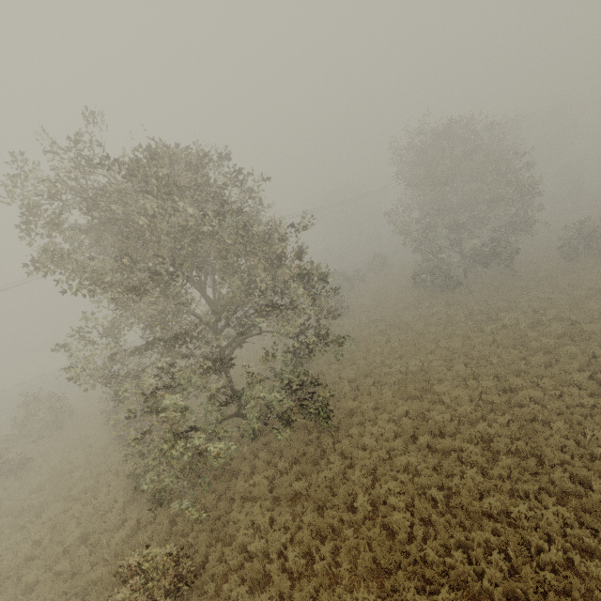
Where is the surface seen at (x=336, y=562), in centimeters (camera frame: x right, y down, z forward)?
(109, 788, 902)

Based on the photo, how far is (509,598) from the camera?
727cm

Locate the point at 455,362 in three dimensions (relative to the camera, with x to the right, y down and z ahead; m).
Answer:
(8.65, 3.47, 16.72)

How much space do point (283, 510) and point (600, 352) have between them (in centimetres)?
1583

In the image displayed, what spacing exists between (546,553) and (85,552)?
14807 mm

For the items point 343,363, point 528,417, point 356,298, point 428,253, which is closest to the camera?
point 528,417

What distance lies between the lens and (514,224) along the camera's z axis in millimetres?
24672

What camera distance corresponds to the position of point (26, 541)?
12852mm

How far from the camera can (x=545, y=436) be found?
35.5 feet

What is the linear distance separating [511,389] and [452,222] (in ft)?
51.9

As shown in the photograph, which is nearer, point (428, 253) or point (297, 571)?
point (297, 571)

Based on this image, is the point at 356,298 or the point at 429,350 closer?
the point at 429,350

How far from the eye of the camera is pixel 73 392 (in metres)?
28.6

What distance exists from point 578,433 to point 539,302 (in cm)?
1243

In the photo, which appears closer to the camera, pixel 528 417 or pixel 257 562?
pixel 257 562

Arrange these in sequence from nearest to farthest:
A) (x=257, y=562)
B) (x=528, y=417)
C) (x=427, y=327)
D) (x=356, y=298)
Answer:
(x=257, y=562) → (x=528, y=417) → (x=427, y=327) → (x=356, y=298)

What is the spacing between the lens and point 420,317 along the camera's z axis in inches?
915

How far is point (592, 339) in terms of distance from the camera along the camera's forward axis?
50.2 ft

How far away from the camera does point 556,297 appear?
2103 centimetres

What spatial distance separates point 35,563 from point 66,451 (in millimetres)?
8695

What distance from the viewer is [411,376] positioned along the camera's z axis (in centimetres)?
1659

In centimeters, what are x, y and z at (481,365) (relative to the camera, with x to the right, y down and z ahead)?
(979, 354, 1628)
